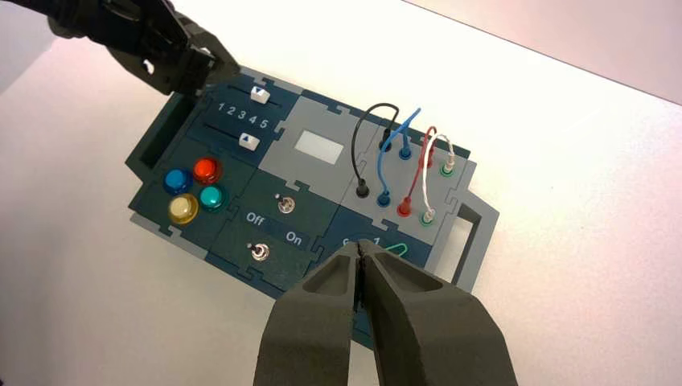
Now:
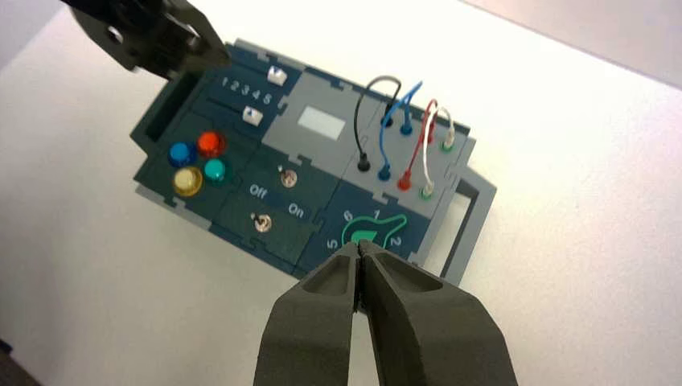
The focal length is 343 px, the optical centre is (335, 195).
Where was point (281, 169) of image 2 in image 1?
[278, 195]
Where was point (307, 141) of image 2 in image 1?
[305, 167]
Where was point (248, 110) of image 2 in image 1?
[245, 135]
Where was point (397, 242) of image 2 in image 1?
hidden
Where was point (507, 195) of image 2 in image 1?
[509, 218]
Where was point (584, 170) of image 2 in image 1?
[587, 190]
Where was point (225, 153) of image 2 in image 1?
[221, 179]
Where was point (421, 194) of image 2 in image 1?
[422, 220]
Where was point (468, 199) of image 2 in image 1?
[470, 224]
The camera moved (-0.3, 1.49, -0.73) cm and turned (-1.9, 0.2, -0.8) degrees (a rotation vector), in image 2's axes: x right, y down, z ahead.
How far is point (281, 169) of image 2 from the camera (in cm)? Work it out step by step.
Same point in image 1: (278, 195)
Lens distortion: small
With the camera's turn undone = (278, 195) rotated by (1.9, -0.2, 0.8) degrees = (277, 183)
Disparity in y = 183 - 169 = 14 px
Pixels from centre = 183 - 195 = -12 px
Depth = (focal length * move down - pixels from centre * move ahead) / disparity = (343 * 1.49 - (-12) * (-0.73)) / 14 = (511.07 - 8.76) / 14 = 502.31 / 14 = 35.9 cm
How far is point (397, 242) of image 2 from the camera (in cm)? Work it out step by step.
Same point in image 1: hidden, so can't triangulate
Depth by eye: about 33.0 cm
